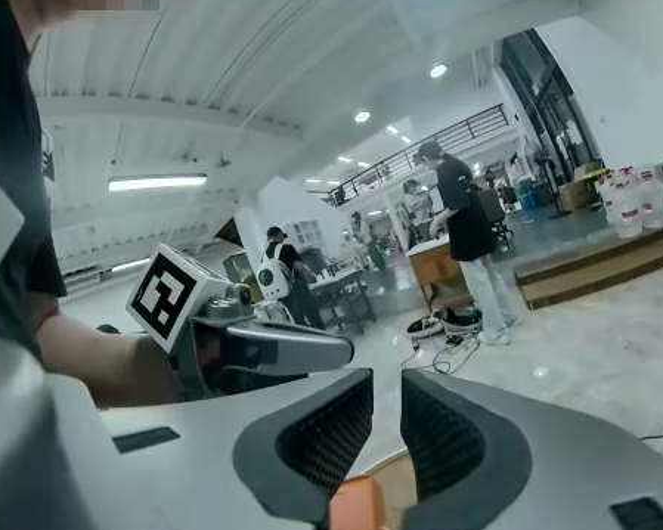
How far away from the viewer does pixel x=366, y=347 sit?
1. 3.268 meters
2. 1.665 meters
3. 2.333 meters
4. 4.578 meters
3
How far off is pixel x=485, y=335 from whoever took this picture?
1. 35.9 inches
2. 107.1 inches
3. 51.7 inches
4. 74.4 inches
3
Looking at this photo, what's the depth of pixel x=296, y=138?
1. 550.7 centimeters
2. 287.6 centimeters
2
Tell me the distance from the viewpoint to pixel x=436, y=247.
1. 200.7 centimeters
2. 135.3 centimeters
1
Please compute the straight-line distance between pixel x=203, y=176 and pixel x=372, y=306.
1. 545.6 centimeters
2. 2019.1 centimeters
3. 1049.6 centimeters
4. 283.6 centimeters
4
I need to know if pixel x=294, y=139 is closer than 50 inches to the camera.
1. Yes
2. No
2
